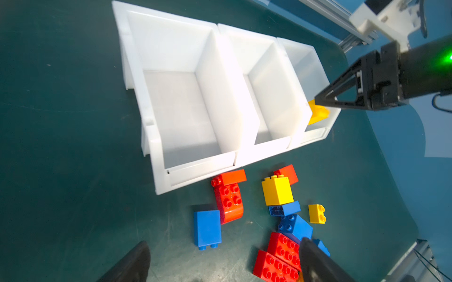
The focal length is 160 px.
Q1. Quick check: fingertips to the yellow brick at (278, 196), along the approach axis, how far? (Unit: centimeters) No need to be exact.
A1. Estimated 13 cm.

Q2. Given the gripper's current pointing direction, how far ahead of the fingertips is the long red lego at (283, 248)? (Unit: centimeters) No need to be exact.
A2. 9 cm along the approach axis.

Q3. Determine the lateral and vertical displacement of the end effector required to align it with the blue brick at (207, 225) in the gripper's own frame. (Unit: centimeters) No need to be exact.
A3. The sideways and vertical offset from the gripper's axis to the blue brick at (207, 225) is 2 cm to the left and 8 cm down.

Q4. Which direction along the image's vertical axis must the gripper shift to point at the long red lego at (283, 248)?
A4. Head down to aim at the long red lego at (283, 248).

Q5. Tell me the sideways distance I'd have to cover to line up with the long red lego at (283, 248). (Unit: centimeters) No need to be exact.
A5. Roughly 9 cm to the right for the long red lego at (283, 248).

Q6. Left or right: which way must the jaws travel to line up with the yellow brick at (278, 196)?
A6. The answer is right.

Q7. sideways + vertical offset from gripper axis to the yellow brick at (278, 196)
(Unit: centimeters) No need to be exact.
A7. The alignment correction needed for the yellow brick at (278, 196) in the tool frame is 9 cm to the right and 8 cm down.

